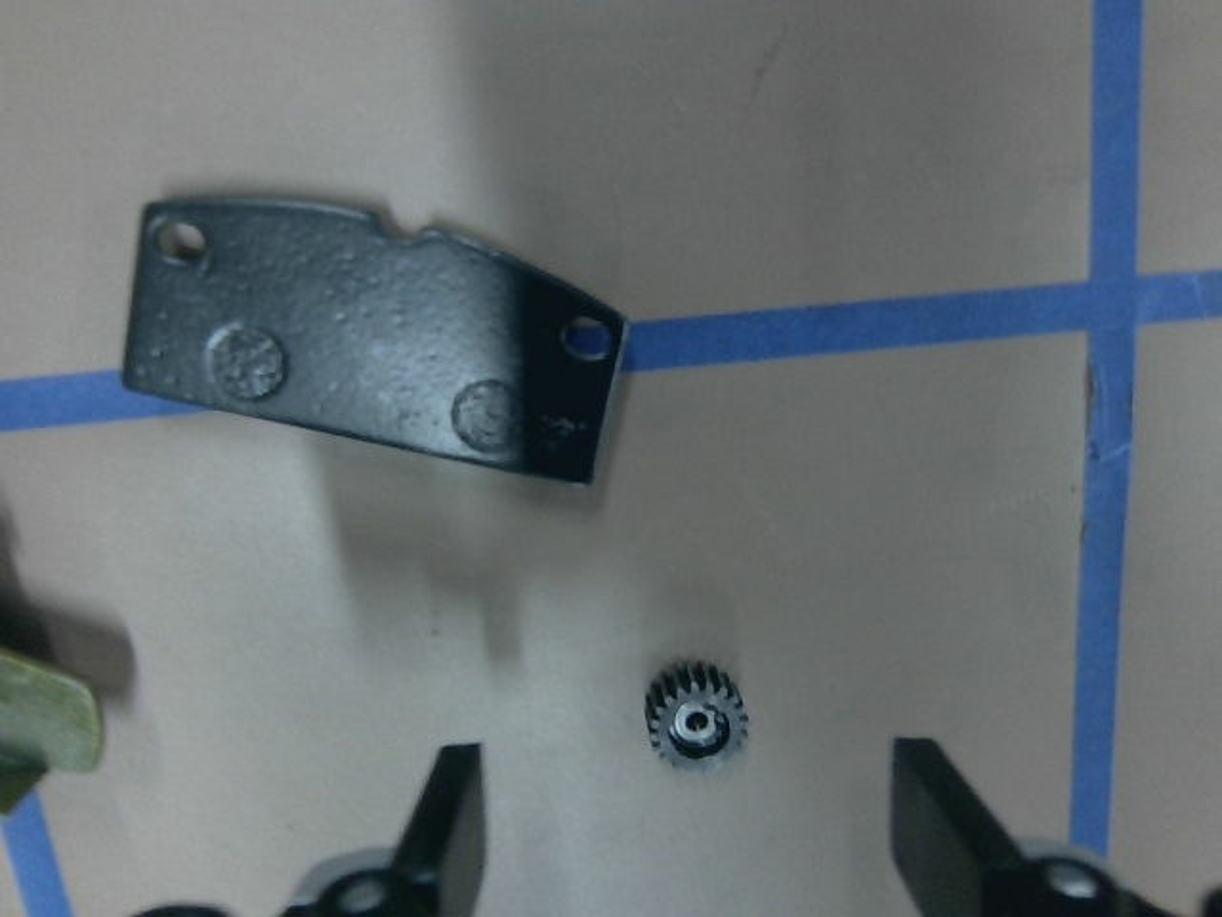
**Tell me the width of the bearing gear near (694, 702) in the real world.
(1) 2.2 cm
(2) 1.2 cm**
(1)

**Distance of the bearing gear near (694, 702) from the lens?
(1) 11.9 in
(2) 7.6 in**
(2)

